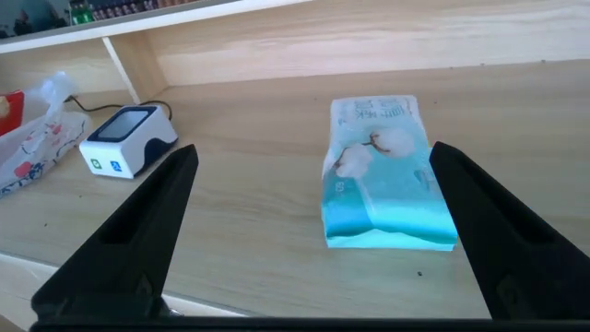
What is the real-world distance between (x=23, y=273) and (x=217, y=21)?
0.535m

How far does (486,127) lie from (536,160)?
0.263 feet

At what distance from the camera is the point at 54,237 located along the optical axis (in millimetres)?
385

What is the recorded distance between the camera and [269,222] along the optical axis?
334mm

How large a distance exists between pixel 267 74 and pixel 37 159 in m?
0.452

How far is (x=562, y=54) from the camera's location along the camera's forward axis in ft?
1.591

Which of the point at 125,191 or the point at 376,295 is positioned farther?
the point at 125,191

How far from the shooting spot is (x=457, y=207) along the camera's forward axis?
10.2 cm

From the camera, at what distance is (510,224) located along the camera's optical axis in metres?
0.078

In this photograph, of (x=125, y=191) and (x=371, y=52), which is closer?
(x=125, y=191)

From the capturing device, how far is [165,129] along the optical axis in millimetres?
493

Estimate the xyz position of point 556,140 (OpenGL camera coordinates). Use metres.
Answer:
(0.308, 0.032, -0.356)

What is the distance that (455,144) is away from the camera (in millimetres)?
384

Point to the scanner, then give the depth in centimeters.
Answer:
(129, 138), 43.3 centimeters

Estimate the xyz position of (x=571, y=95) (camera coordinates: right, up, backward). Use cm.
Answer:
(38.3, 10.0, -41.9)

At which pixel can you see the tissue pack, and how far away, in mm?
[387, 175], 262 mm

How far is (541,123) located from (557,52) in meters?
0.196

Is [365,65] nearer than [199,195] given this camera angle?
No

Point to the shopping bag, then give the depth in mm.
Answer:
[37,138], 515 mm

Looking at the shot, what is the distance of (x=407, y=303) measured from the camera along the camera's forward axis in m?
0.234
